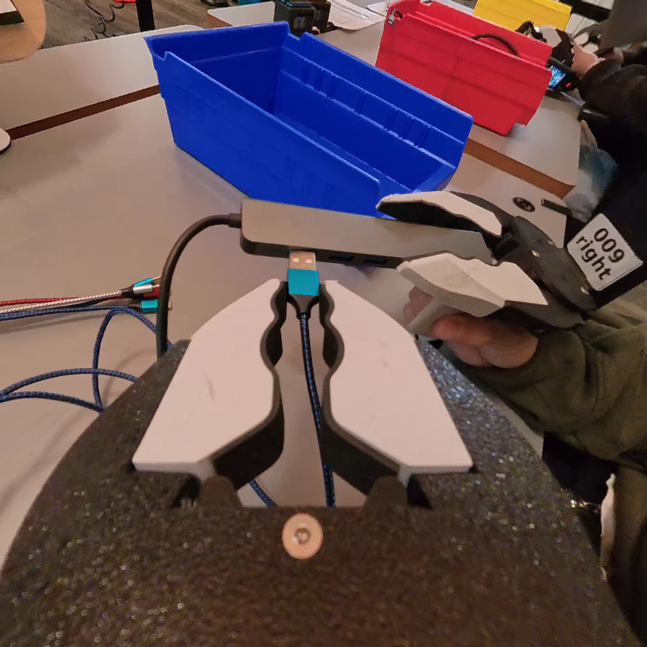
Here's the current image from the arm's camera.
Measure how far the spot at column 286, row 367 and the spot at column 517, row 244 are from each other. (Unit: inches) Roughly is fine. approximately 7 inches
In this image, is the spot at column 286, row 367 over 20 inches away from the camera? no
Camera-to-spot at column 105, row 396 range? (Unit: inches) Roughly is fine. approximately 8 inches
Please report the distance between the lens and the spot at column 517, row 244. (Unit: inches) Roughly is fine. approximately 8 inches
